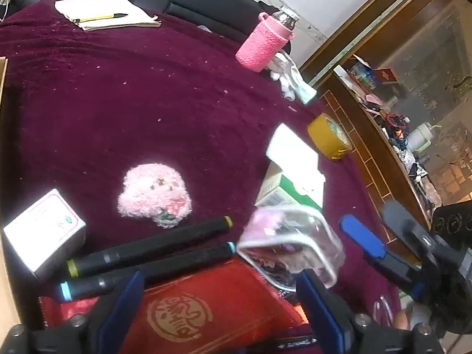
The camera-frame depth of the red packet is 12.0 centimetres.
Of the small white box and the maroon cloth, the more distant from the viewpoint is the maroon cloth.
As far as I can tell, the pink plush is 17.6 centimetres from the camera.
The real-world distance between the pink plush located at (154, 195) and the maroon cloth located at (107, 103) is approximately 14.0 centimetres.
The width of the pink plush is 5.9 centimetres.
